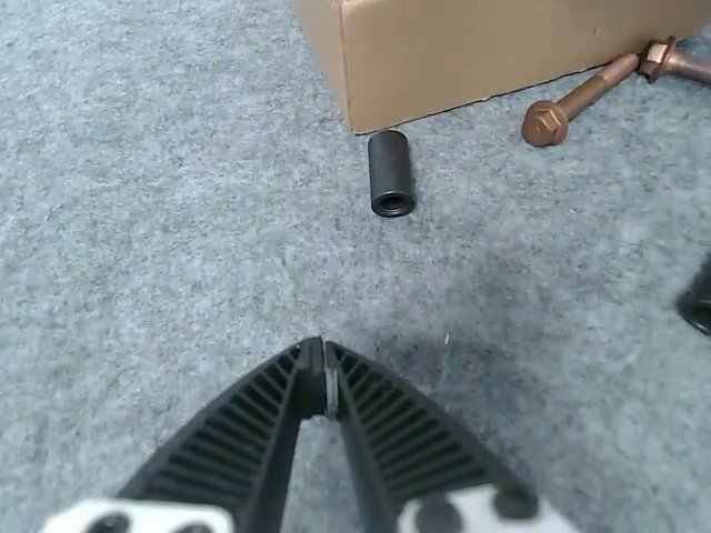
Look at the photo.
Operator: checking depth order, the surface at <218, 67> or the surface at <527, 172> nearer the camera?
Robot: surface at <527, 172>
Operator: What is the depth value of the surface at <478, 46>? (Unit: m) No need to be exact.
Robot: 0.22
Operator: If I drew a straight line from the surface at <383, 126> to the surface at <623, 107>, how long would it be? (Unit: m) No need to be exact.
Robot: 0.11
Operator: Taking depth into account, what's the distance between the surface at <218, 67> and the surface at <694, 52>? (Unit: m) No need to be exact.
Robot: 0.25
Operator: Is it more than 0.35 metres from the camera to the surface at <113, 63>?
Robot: No.
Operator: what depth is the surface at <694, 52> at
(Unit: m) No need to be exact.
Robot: 0.26
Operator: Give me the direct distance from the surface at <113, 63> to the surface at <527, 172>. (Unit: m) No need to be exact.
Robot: 0.23
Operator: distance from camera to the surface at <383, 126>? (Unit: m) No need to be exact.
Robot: 0.24
